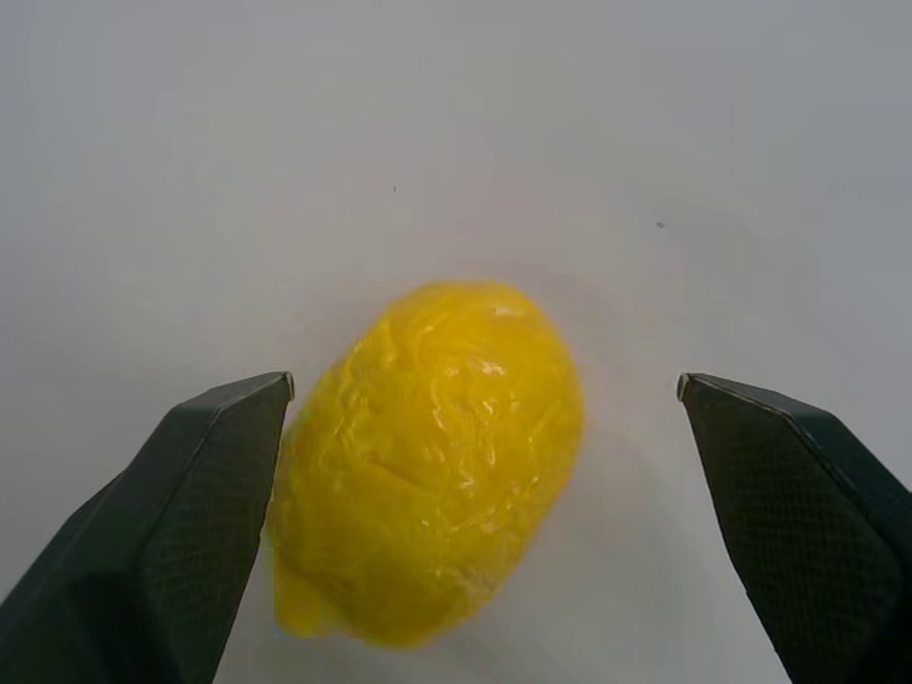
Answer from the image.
Determine the physical width of the bumpy yellow lemon-like fruit.
About 0.044 meters
wondering how long the bumpy yellow lemon-like fruit is
About 0.070 meters
